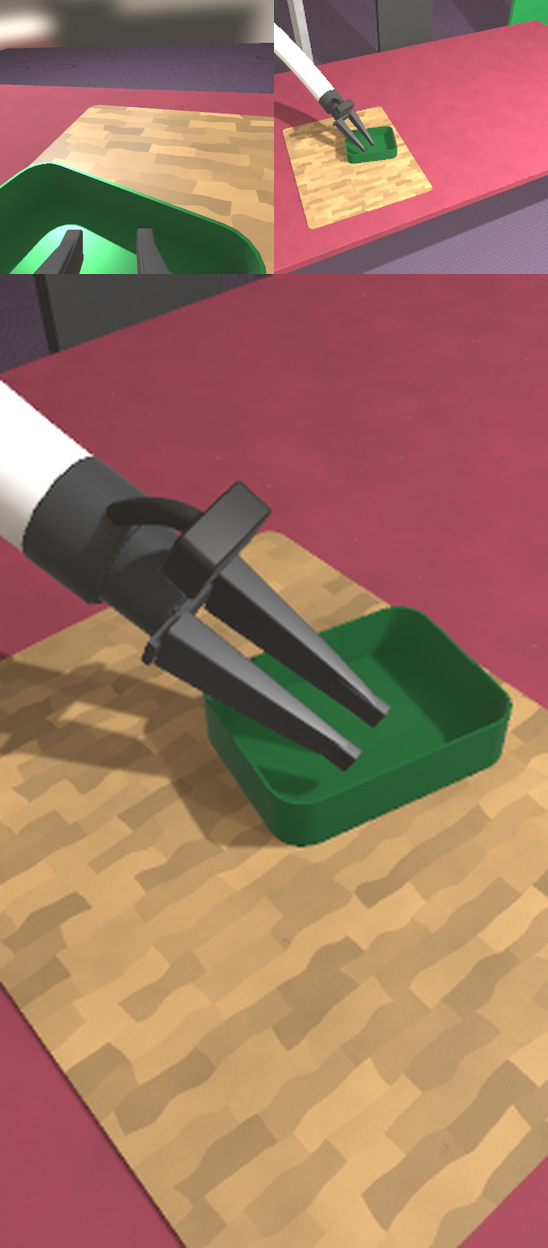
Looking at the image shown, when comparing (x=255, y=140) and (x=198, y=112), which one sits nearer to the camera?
(x=255, y=140)

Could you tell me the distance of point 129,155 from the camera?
22.7 cm

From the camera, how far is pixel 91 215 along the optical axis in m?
0.17

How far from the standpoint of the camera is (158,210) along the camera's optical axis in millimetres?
134

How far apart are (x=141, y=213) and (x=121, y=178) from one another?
2.38 inches

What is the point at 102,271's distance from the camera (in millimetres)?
133

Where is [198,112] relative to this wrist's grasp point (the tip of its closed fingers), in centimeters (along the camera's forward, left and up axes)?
(17.1, -9.1, 8.8)

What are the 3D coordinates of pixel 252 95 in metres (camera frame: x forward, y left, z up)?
(0.324, -0.163, 0.059)

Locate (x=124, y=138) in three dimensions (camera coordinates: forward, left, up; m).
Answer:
(0.252, 0.014, -0.002)

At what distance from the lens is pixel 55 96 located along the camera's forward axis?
376 mm

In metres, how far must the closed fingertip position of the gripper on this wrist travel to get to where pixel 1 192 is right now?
0.08

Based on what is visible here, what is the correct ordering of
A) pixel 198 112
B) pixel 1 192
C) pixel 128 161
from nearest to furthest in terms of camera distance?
pixel 1 192 < pixel 128 161 < pixel 198 112

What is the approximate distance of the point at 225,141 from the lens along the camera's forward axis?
23.4 centimetres

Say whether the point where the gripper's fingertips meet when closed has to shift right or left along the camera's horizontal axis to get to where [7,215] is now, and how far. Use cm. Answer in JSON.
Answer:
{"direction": "left", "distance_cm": 7.6}

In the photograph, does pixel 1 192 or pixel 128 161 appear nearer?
pixel 1 192

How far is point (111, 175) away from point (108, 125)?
9.0cm

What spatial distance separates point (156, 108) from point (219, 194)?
0.16m

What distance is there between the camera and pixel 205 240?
0.416 ft

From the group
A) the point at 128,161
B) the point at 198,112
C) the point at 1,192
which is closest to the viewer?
the point at 1,192

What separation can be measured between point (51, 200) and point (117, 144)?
0.09m

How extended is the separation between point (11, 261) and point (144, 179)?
110 mm

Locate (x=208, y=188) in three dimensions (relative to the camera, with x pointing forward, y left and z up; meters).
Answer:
(0.184, -0.057, -0.041)

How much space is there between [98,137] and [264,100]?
0.743ft

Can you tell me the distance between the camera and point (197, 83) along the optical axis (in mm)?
2593

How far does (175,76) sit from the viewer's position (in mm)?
2844
